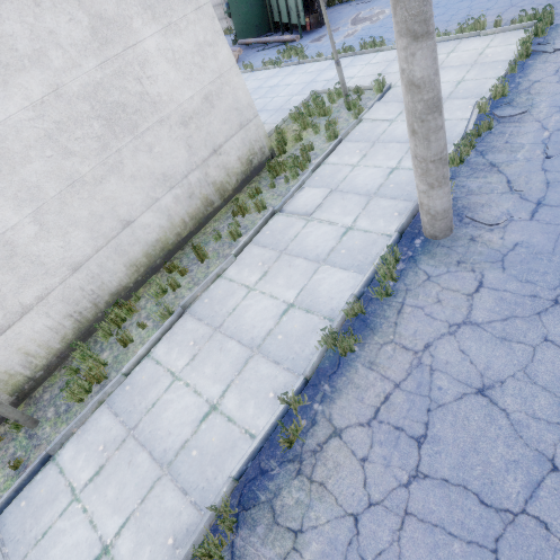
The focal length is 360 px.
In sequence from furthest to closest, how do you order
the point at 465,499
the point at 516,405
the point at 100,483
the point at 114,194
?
the point at 114,194, the point at 100,483, the point at 516,405, the point at 465,499

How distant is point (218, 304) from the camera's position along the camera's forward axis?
22.9 ft

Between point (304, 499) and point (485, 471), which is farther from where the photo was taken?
point (304, 499)

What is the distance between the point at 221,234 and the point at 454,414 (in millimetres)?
5985

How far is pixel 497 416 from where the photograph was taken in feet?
13.2

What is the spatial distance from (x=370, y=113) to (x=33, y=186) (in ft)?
26.9

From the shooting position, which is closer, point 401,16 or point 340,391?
point 401,16

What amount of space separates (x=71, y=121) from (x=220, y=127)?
3301mm

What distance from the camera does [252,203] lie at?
334 inches

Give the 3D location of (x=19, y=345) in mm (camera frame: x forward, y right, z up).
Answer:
(6921, -4772, -1167)

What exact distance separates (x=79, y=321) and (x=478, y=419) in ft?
23.7

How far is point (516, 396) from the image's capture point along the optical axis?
4076 mm

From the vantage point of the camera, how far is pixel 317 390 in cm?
506

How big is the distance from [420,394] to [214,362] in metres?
3.21

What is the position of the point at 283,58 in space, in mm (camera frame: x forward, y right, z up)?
(16857, 178, 10877)

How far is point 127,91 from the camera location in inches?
274

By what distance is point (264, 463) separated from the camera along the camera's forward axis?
471cm

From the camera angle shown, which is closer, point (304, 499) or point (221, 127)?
point (304, 499)

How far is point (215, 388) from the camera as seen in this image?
573cm

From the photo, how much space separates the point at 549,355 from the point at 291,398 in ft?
10.3

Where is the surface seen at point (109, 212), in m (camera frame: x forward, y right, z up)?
(7.37, -3.44, 1.40)

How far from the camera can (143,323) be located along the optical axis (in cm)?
727

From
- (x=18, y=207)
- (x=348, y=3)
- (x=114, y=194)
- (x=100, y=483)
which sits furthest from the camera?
(x=348, y=3)
